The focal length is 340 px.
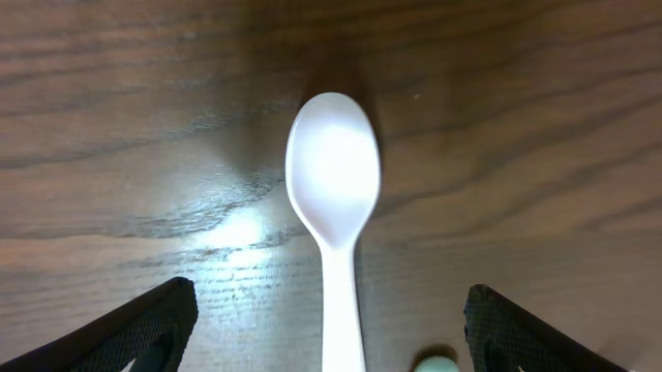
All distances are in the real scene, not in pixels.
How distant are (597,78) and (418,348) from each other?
13.4 centimetres

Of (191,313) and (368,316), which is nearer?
(191,313)

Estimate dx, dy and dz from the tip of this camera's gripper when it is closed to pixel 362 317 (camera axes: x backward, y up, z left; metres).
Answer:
(-0.057, -0.026, -0.016)

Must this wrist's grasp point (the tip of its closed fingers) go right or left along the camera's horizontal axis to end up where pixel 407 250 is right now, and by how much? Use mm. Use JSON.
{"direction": "right", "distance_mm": 33}

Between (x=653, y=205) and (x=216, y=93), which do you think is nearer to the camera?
(x=216, y=93)

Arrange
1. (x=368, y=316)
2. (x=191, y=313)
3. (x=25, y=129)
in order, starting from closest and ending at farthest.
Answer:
(x=191, y=313), (x=25, y=129), (x=368, y=316)

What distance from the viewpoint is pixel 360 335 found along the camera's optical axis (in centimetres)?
15.3

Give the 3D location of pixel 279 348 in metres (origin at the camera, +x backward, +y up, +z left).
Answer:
(-0.157, -0.077, 0.023)

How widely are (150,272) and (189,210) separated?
0.116 feet

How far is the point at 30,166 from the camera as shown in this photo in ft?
0.398

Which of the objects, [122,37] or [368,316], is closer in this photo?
[122,37]

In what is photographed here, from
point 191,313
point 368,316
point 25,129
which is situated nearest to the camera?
point 191,313

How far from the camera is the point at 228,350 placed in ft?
0.513

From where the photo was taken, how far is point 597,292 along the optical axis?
0.494ft

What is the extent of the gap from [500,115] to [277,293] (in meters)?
0.113

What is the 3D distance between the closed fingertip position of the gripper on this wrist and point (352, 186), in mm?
42

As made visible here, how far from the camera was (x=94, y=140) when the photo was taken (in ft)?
0.389

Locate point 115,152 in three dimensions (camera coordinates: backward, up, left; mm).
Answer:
(-120, 12, 77)

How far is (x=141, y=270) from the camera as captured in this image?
0.139 m

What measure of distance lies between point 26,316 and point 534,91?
0.740ft

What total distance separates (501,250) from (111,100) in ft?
0.524

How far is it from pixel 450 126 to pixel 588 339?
13.2 centimetres

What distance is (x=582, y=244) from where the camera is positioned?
141 millimetres

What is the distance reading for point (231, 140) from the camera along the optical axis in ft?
0.393

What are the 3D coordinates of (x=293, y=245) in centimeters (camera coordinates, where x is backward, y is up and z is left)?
(-13.7, -2.5, 1.4)

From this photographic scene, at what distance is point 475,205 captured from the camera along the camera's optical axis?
0.434 feet

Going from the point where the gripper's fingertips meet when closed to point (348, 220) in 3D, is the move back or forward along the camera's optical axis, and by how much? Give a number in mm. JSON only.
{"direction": "forward", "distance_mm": 28}
